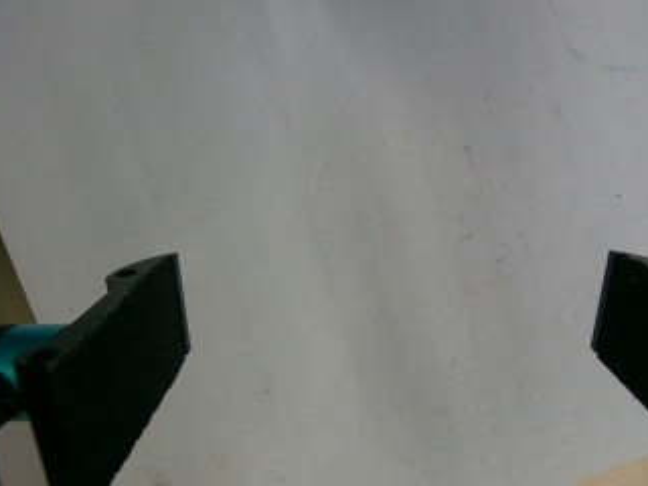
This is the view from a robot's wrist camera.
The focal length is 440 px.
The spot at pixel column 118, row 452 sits 72 millimeters from the camera.
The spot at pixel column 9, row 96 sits 225 millimeters from the camera.
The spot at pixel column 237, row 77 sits 220 millimeters from the camera.
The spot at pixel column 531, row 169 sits 217 millimeters from the camera.
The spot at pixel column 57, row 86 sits 224 millimeters from the camera.
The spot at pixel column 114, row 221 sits 227 millimeters from the camera.
